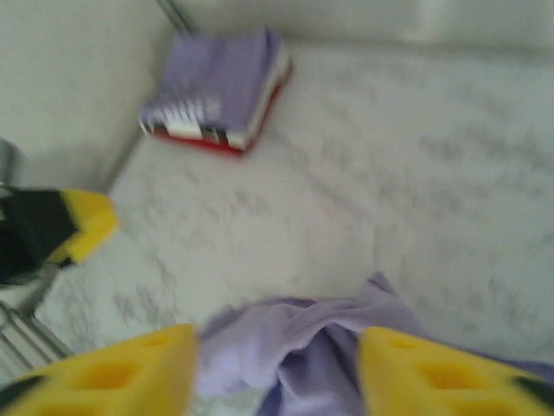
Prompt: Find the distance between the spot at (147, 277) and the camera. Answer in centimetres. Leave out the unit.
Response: 59.1

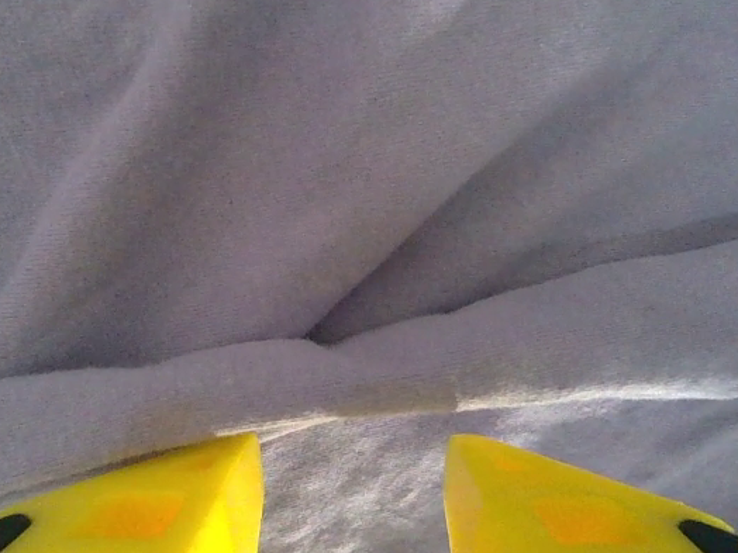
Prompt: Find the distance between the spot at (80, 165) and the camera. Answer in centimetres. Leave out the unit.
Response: 8.6

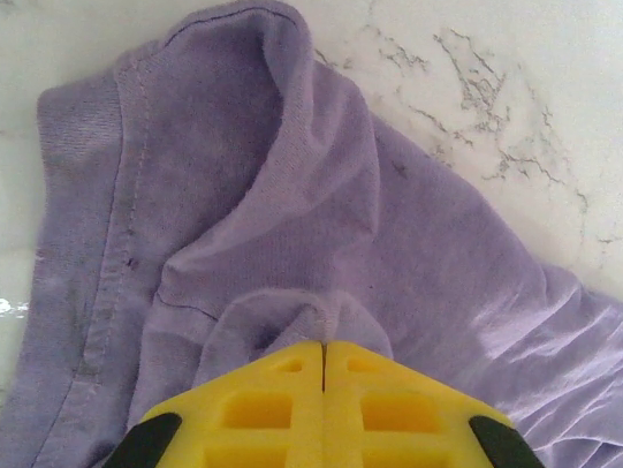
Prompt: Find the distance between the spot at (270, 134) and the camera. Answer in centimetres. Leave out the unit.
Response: 12.7

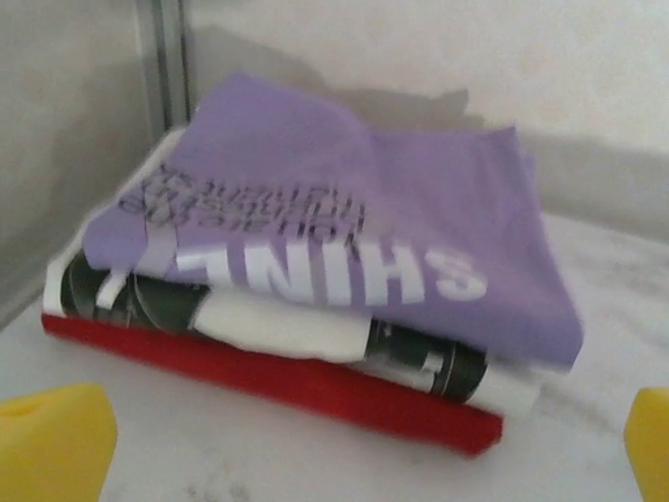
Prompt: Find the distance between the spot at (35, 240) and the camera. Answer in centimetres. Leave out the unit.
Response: 38.6

